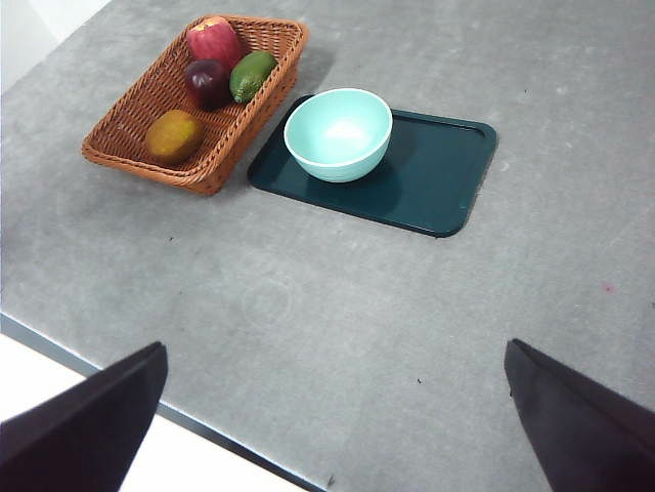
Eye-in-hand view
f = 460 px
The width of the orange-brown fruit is 6.9 cm.
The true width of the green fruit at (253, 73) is 4.3 cm.
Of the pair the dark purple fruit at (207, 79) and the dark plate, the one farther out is the dark purple fruit.
